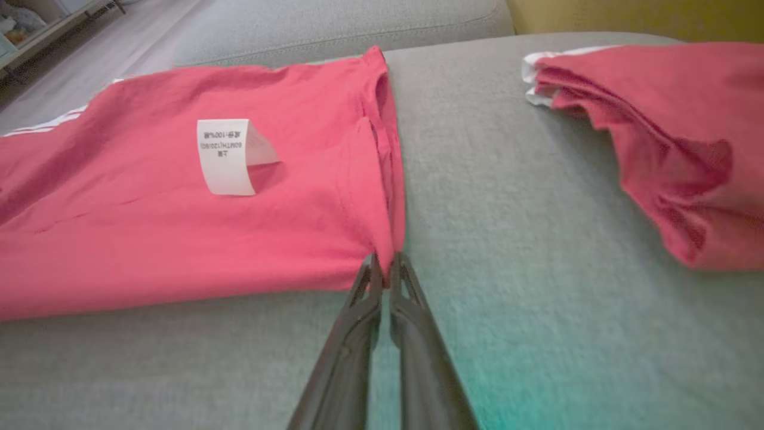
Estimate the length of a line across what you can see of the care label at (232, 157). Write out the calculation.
Real size ~ 3.9 cm
Opposite edges: (199, 157), (278, 157)
Apparent size = 278 - 199 = 79 px
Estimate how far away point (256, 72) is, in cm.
24.3
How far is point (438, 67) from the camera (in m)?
0.234
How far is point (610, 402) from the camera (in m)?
0.097
